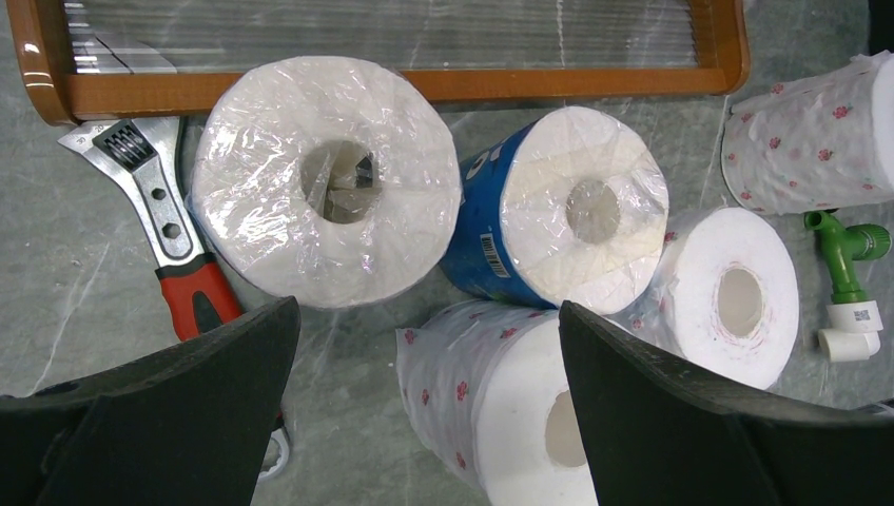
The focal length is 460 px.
**To shift a digital zoom from framing the blue roll at (559, 211) to framing the red-handled wrench at (169, 221), which horizontal direction must the view pan in the image, left or right?**
left

**Explaining to a person looking back at the camera: is the flowered roll at (496, 406) on their left or right relative to the red-handled wrench at (169, 221)?**
left

